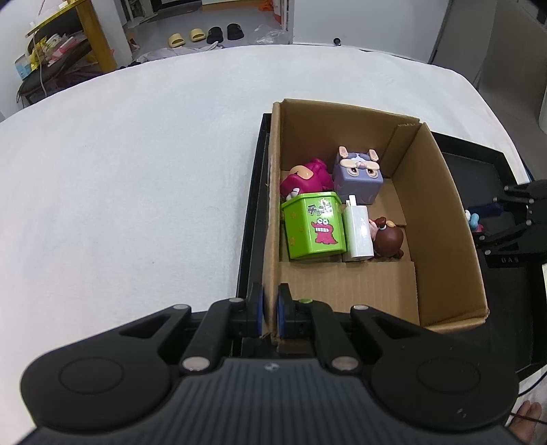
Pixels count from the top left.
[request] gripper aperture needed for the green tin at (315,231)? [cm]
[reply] roughly 4.9 centimeters
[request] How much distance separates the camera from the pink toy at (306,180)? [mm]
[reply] roughly 235 millimeters
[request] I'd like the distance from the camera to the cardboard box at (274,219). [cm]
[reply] roughly 15.3 centimeters
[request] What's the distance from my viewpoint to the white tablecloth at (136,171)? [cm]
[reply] roughly 31.4 centimeters
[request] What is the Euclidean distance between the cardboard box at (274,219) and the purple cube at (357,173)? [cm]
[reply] roughly 13.0 centimeters
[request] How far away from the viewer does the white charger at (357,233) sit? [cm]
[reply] roughly 21.3 centimeters
